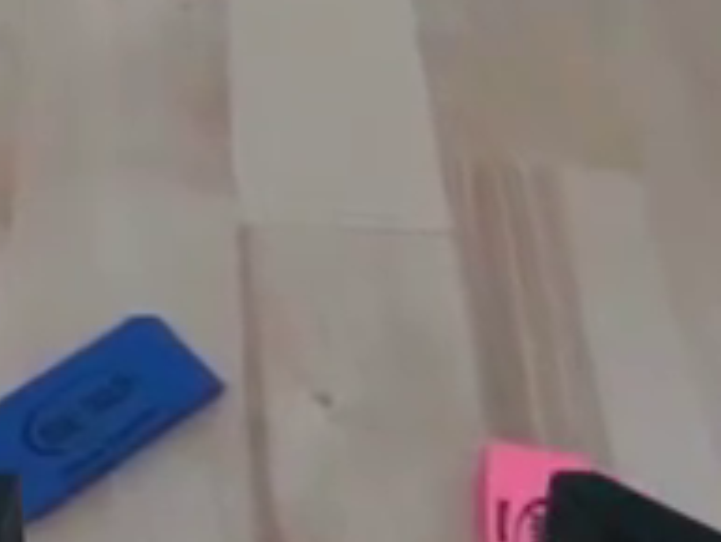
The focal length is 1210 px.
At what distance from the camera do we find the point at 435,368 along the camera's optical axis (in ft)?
0.80

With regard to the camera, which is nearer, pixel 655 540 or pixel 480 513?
pixel 655 540

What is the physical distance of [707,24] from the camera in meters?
0.33

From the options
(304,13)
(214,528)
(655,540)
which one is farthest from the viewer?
(304,13)

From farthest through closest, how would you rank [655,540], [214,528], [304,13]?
[304,13]
[214,528]
[655,540]

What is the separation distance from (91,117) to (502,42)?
10.6 cm

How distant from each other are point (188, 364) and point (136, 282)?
0.080ft

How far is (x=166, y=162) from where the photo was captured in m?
0.26

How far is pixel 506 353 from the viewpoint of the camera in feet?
0.82

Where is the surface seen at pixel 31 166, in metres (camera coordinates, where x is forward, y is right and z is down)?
(0.250, -0.070, -0.022)

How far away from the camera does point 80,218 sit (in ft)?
0.81

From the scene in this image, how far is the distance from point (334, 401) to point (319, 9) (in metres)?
0.11

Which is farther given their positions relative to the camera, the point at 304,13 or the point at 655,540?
the point at 304,13

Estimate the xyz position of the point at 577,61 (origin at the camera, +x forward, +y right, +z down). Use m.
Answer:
(0.309, 0.051, -0.051)

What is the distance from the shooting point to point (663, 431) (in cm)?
24.9

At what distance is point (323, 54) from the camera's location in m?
0.29

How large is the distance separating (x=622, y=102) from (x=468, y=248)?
0.07 meters

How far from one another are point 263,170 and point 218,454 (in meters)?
0.07

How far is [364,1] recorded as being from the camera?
0.30 meters

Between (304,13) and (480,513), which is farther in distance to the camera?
(304,13)

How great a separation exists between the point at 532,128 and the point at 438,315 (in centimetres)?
6.2

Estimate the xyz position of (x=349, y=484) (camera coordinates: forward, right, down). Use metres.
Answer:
(0.225, -0.003, 0.039)

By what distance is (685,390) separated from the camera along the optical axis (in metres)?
0.26
